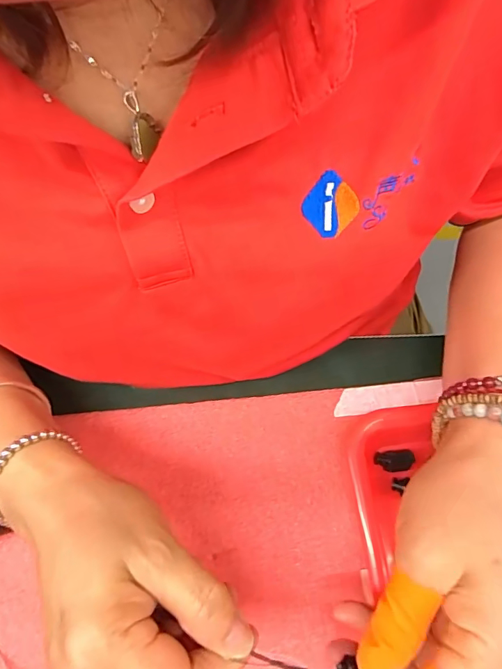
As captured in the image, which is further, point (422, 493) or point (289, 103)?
point (422, 493)

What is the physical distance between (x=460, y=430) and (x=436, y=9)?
0.170 meters

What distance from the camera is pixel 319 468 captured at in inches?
11.57

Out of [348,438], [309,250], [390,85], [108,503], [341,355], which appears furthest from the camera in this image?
[341,355]

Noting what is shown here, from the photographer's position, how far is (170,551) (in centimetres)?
18.1

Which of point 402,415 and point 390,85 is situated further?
point 402,415

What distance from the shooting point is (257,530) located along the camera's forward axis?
0.280m

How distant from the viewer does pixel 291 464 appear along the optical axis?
0.295 meters

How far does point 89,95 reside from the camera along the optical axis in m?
0.171

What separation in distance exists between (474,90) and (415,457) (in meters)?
0.207

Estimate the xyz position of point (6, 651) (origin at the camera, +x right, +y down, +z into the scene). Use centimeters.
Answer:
(-14.4, 18.7, 25.7)

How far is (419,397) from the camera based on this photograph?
0.306 metres

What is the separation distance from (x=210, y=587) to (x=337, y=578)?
0.121 metres

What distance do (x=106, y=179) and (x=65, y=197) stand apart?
0.83 inches

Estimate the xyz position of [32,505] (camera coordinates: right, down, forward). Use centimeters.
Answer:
(-9.7, 7.6, 19.3)

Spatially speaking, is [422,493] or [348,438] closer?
[422,493]

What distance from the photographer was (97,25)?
0.502 ft

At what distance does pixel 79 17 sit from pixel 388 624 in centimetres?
25.7

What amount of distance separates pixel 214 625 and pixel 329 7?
220 mm

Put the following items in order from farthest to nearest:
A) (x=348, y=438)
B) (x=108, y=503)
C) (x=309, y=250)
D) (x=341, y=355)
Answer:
(x=341, y=355), (x=348, y=438), (x=309, y=250), (x=108, y=503)

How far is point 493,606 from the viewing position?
0.160 metres

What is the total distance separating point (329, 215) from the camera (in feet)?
0.669

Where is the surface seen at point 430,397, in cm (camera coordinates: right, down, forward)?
(12.6, 4.4, 30.6)
